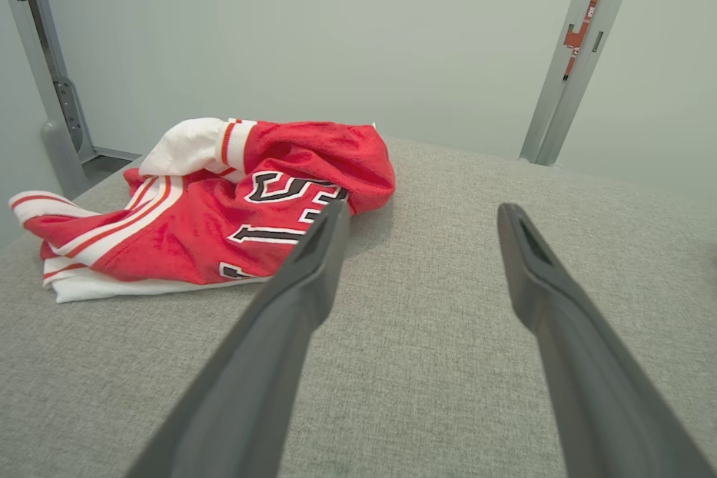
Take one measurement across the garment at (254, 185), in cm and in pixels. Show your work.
Real span ≈ 21.9 cm
Endpoints: (44, 278), (376, 133)
Apparent span = √((376 − 44)² + (278 − 133)²) = 362 px
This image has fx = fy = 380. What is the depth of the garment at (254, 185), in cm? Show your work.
Distance from the camera = focal length × real span / apparent span = 380 × 21.9 / 362 = 23.0 cm
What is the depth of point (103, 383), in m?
0.175
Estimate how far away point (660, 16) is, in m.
0.611
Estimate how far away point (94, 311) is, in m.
0.206
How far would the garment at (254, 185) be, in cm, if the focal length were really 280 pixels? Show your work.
Distance from the camera = focal length × real span / apparent span = 280 × 21.9 / 362 = 16.9 cm
